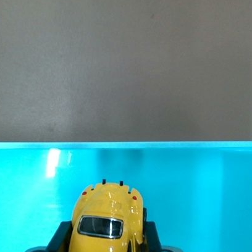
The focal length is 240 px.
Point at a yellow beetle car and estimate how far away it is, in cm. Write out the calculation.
Location: (107, 237)
Edges: (72, 234), (142, 236)
Apparent size = sqrt((142 - 72)**2 + (236 - 234)**2) = 70 px
Physical size ~ 4.1 cm
Distance from the camera = focal length * physical size / apparent size = 240 * 4.1 / 70 = 14.1 cm
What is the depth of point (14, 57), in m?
0.24
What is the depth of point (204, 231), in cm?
26.9
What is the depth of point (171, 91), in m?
0.26
